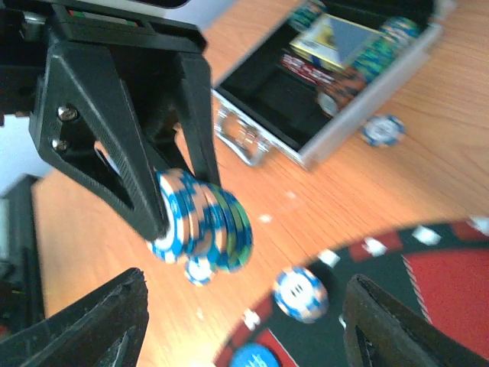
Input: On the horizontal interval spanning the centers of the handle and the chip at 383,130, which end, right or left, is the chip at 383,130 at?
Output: Right.
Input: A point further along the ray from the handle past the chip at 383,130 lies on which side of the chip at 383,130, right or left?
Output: Right.
